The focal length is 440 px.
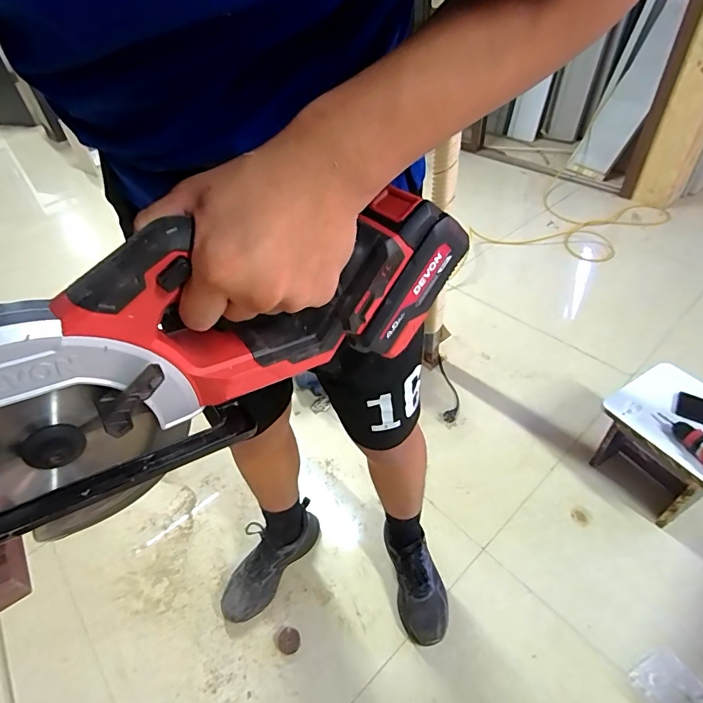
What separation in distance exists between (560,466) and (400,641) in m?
0.62

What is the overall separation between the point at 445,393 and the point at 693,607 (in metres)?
0.78

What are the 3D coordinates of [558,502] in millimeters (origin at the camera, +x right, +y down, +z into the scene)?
(542, 396, 1152)

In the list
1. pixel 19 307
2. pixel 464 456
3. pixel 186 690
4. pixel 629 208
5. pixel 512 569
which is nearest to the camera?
pixel 19 307

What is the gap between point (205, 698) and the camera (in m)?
0.90

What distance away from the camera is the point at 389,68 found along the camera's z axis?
0.23m

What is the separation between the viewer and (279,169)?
0.745ft

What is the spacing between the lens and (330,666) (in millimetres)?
931

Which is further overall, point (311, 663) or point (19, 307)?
point (311, 663)

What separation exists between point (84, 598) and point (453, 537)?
0.92 meters

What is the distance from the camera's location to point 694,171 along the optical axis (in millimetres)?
2074

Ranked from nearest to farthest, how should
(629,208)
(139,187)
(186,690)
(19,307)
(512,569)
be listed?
1. (19,307)
2. (139,187)
3. (186,690)
4. (512,569)
5. (629,208)

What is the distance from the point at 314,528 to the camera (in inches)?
45.58

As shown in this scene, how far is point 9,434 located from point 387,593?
3.200ft

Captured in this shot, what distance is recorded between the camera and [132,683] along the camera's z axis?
927mm

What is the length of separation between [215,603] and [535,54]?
46.36 inches

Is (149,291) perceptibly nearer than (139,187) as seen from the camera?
Yes

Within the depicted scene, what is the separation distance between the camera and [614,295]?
1852 millimetres

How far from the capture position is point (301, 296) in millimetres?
246

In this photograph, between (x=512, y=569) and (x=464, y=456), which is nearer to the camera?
(x=512, y=569)

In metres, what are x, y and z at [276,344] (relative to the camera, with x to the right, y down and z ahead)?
(-0.051, -0.005, 0.301)

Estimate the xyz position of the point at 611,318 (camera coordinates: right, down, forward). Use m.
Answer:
(1.093, -0.139, 1.849)

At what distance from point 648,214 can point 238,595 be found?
2414 millimetres
